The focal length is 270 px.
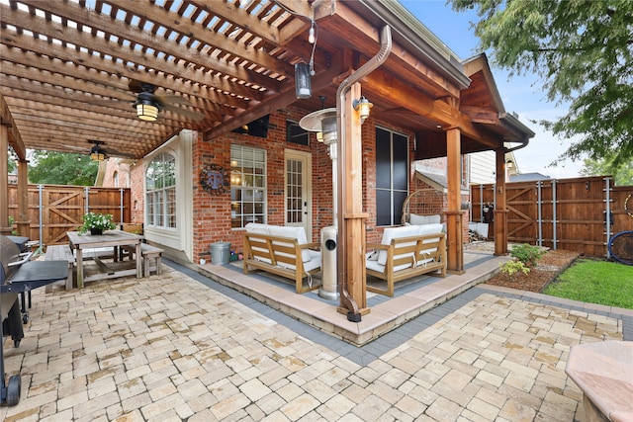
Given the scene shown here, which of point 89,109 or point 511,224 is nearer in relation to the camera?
point 89,109

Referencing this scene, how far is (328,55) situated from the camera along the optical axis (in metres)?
3.13

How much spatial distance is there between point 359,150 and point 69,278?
4976 mm

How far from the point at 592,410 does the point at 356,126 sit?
257cm

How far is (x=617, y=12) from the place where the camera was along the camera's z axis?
412cm

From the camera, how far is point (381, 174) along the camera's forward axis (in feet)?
22.1

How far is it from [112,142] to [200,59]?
17.6ft

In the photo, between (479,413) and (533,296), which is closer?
(479,413)

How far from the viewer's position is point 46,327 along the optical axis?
2930 mm

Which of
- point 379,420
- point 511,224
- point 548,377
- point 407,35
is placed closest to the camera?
point 379,420

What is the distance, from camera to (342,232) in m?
2.88

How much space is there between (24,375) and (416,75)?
466 centimetres

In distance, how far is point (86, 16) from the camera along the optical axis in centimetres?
224

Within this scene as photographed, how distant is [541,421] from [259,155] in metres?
5.78

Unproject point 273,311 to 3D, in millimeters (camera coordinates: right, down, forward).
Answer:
(-515, 1207, 3283)

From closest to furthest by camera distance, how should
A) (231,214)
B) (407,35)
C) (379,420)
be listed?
(379,420), (407,35), (231,214)

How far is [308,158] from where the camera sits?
6844mm

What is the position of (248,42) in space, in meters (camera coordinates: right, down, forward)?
(-0.70, -1.74, 2.82)

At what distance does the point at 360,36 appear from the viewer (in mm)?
2484

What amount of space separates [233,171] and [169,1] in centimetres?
374

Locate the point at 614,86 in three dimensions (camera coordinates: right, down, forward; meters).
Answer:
(5.30, -2.21, 4.88)

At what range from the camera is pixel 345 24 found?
2.31 meters

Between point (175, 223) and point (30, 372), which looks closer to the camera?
point (30, 372)
